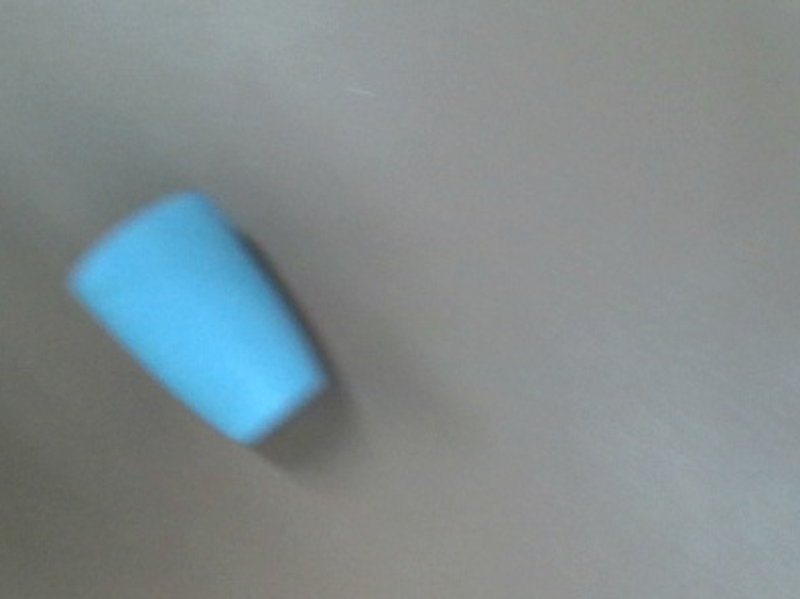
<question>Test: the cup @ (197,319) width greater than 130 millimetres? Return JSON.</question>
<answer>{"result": false}</answer>
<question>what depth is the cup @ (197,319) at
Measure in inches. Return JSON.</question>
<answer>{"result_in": 13.8}</answer>
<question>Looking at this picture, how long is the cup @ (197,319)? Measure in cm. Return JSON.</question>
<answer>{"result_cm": 11.1}</answer>
